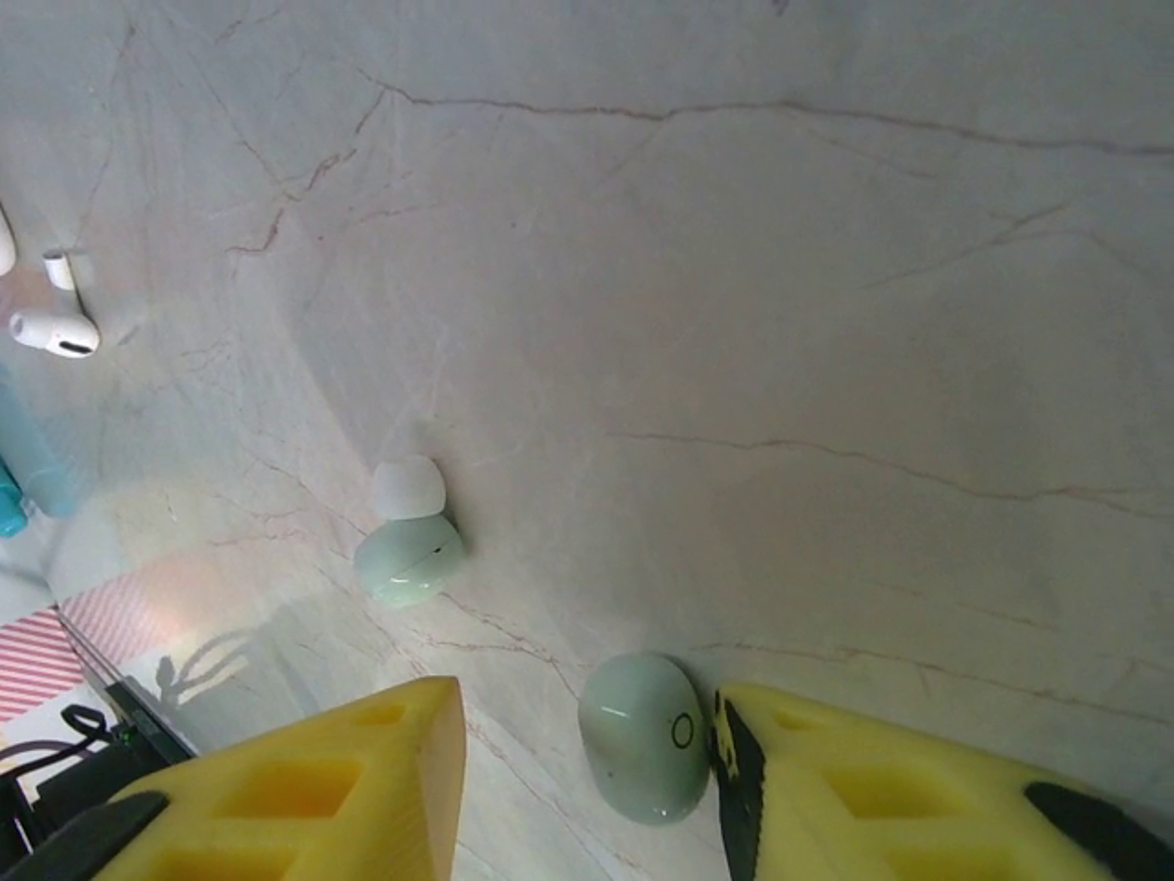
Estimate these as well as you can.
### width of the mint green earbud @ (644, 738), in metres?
0.017 metres

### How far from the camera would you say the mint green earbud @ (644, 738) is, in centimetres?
8.9 centimetres

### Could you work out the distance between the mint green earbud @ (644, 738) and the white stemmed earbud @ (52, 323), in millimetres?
228 millimetres

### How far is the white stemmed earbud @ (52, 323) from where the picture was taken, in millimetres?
221 millimetres

